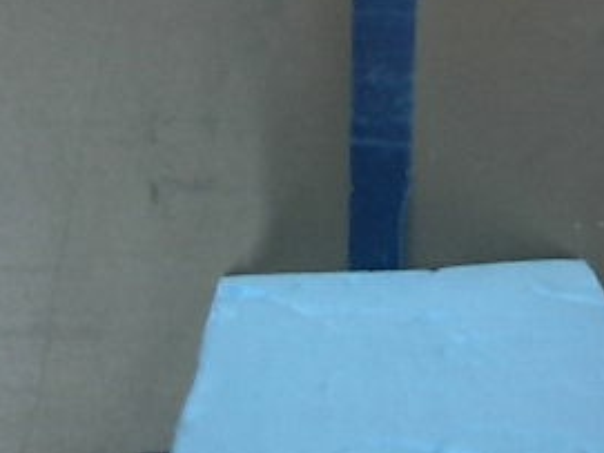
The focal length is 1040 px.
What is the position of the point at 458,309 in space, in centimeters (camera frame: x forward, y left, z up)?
(15.3, -2.3, -1.2)

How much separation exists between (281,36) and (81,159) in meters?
0.038

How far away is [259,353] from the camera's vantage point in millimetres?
144

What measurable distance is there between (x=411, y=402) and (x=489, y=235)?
0.154ft

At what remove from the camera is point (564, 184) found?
16.6cm

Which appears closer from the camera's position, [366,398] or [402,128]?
[366,398]

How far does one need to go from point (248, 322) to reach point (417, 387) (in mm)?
30

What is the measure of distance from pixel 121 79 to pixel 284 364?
2.11 inches

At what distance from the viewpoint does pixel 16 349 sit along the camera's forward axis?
180 millimetres

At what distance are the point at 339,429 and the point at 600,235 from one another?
0.214 feet

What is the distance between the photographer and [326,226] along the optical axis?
170mm

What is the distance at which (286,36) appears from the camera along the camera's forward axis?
0.159 meters

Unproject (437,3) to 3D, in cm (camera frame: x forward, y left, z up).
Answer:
(15.7, -2.1, 3.4)

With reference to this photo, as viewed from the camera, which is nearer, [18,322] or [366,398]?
[366,398]

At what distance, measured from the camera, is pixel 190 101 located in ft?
0.538

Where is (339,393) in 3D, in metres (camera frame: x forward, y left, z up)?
(0.134, -0.005, -0.021)

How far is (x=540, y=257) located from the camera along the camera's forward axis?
0.170 meters

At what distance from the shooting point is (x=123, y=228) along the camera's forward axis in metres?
0.172

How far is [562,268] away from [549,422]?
0.045 m

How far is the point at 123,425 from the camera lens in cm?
18.4
